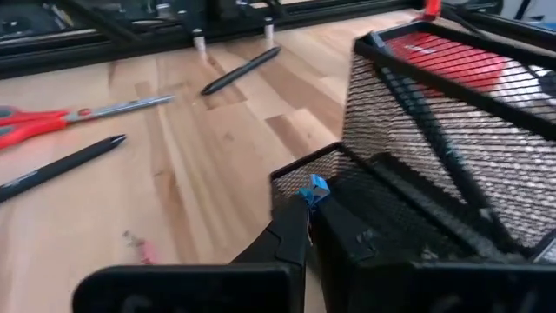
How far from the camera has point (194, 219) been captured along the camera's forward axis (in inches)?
7.09

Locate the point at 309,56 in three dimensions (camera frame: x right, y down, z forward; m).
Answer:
(0.035, -0.136, 0.378)

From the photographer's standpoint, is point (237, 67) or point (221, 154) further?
point (237, 67)

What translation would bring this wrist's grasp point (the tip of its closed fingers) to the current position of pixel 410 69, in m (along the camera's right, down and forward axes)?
(0.041, -0.054, 0.004)

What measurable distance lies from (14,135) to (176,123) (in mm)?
132

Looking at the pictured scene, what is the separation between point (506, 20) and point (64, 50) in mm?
631

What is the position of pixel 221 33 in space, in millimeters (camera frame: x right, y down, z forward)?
(-90, -182, 413)

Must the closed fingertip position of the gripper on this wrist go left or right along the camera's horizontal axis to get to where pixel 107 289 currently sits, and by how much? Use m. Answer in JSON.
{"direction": "left", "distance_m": 0.033}

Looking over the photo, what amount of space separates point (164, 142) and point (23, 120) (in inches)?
5.22

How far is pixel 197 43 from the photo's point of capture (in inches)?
15.43

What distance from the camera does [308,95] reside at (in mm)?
299

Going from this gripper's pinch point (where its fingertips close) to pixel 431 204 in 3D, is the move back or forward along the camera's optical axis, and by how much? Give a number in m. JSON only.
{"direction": "forward", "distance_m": 0.018}

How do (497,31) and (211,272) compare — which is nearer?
(211,272)

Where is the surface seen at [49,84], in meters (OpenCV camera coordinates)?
(-0.273, -0.084, 0.325)

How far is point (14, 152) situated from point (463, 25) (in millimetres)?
605

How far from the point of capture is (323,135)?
0.807ft

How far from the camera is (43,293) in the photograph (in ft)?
0.48

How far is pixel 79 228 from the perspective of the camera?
17.6cm

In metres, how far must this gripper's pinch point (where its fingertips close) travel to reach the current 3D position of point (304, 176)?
0.05

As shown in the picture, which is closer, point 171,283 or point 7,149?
point 171,283

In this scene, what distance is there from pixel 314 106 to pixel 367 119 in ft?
0.46

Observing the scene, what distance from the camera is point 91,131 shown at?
0.25 meters

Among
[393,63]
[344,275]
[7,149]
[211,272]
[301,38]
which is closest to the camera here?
[211,272]

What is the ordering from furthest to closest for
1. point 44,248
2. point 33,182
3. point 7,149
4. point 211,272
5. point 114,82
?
point 114,82 → point 7,149 → point 33,182 → point 44,248 → point 211,272

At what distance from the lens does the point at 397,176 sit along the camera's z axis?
143 mm

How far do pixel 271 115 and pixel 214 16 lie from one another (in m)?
0.23

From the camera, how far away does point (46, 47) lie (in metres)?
0.37
